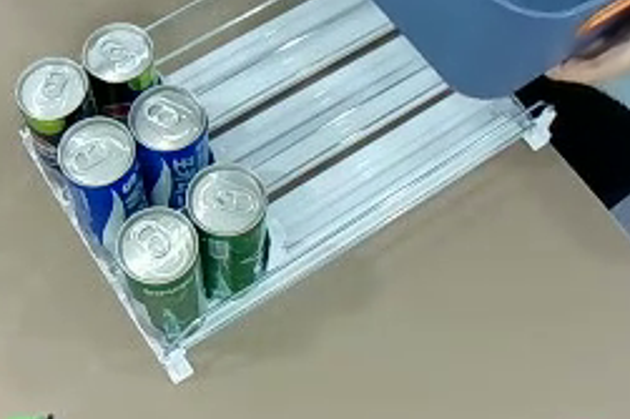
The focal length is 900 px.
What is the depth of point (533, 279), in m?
0.705
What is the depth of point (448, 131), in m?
0.758
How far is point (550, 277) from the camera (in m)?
0.707
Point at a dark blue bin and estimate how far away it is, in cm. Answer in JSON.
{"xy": [493, 8], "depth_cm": 42.7}
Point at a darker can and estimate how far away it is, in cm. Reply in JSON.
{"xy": [119, 56], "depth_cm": 63.7}
